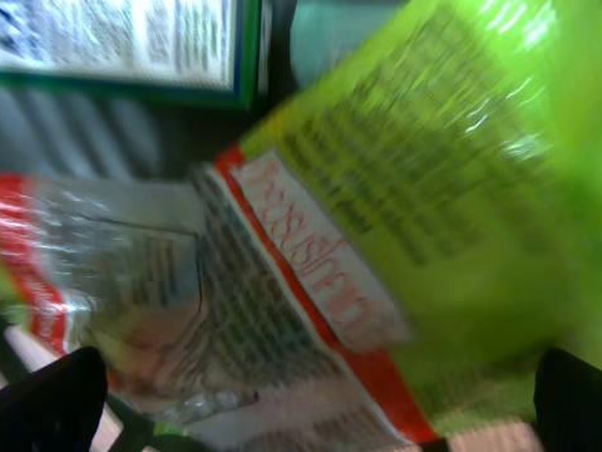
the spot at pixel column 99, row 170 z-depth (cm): 13.7
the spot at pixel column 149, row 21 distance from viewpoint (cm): 10.0
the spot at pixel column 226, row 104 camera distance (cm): 10.5
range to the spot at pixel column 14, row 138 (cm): 13.5
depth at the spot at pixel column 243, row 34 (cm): 9.9
